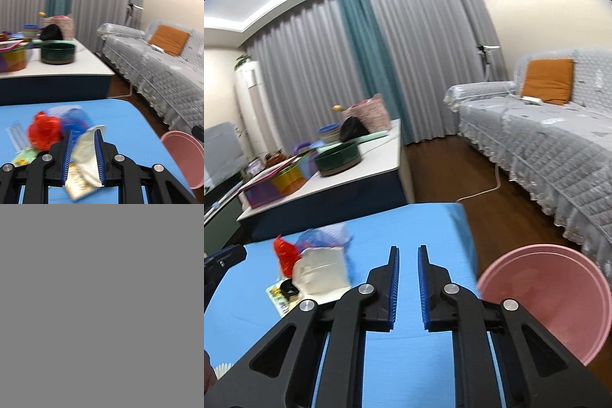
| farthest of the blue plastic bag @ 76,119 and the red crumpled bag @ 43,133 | the blue plastic bag |
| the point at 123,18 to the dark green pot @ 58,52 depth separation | 1.66 meters |
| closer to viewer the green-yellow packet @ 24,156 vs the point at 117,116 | the green-yellow packet @ 24,156 |
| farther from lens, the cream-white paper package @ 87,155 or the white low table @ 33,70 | the white low table |
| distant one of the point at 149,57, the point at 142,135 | the point at 149,57 |
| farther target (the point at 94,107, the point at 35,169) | the point at 94,107 |
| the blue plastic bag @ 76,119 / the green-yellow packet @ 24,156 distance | 0.14 meters |
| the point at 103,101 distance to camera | 0.46 meters |
